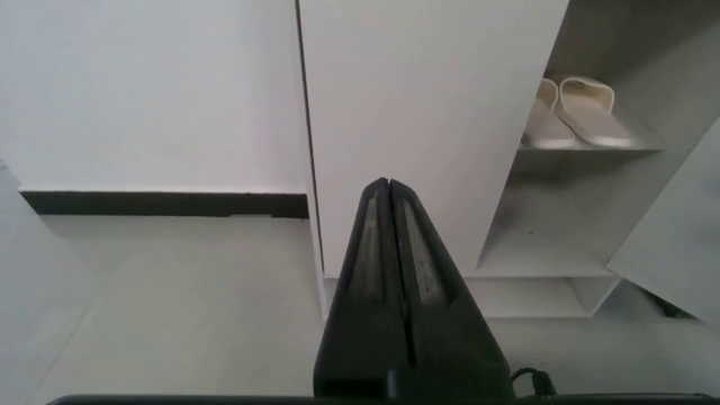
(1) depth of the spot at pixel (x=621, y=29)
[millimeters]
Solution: The spot at pixel (x=621, y=29) sits about 525 millimeters away.
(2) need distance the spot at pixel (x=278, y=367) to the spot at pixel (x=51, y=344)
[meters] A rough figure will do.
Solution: Approximately 0.35 meters.
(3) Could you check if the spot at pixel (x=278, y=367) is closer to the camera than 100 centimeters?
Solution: yep
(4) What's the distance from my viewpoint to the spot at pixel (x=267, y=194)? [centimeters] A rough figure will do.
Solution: Looks like 73 centimeters.
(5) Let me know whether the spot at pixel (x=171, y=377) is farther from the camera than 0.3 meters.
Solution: yep
